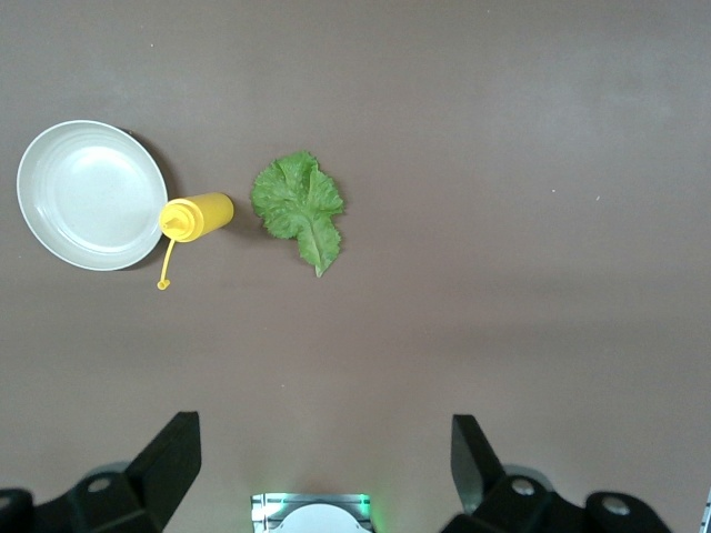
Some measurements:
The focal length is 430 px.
What distance is the leaf at <294, 197> from the camera at? Use m.
0.580 meters

Estimate the leaf at <294, 197>'s real width, not how big it looks in the image. Use m.
0.141 meters

